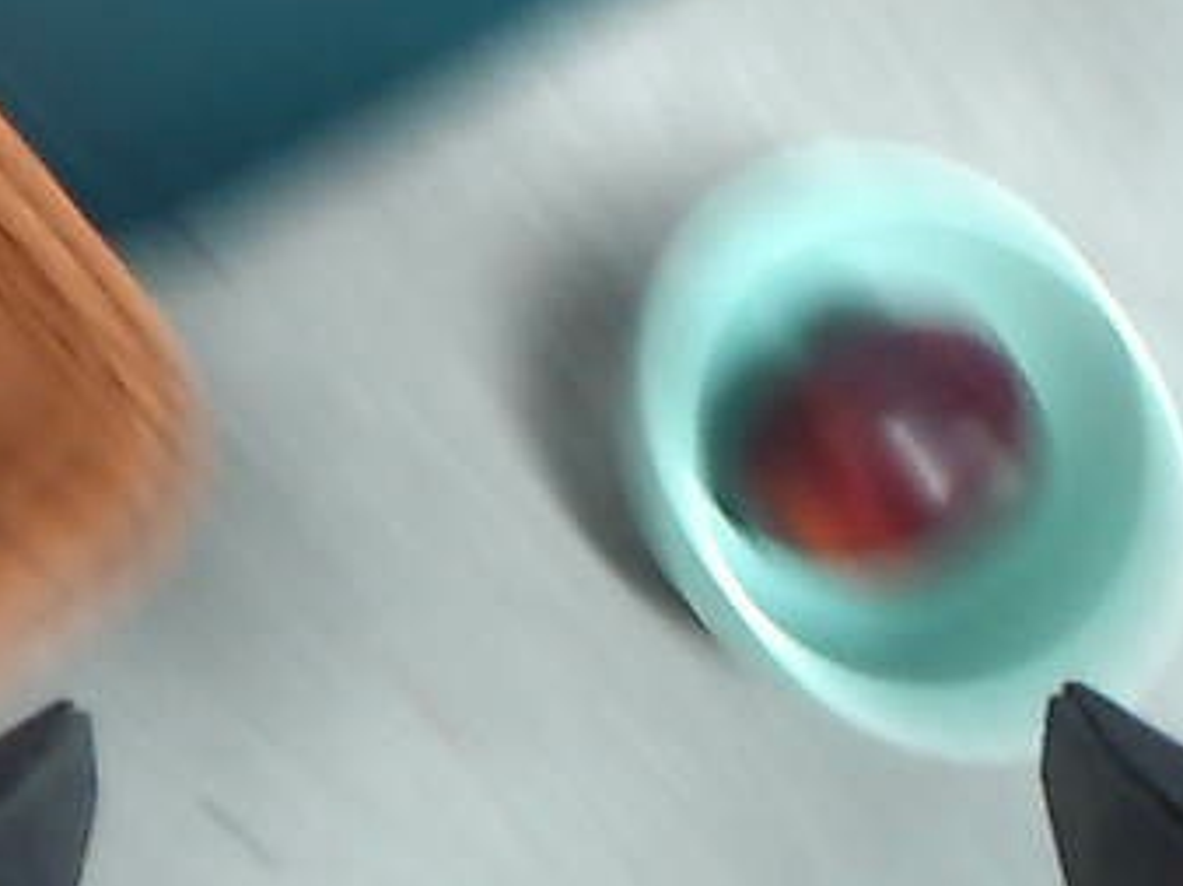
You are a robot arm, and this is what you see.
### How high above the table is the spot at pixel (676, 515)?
2.1cm

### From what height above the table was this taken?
32.7cm

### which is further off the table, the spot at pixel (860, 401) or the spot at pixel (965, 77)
The spot at pixel (860, 401)

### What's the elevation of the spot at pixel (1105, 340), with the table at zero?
4.7cm

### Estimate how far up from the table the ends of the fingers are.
20.9cm

